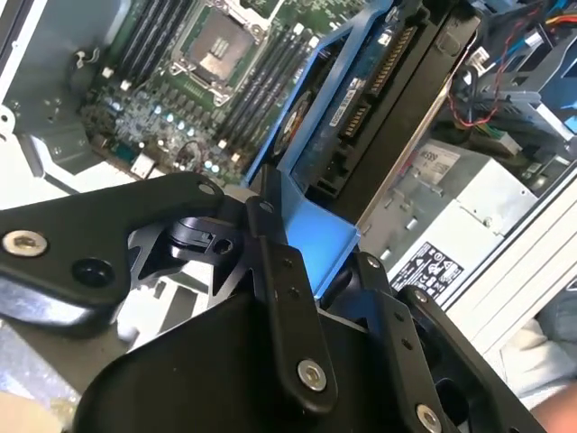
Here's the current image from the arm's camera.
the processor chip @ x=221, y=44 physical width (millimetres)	49
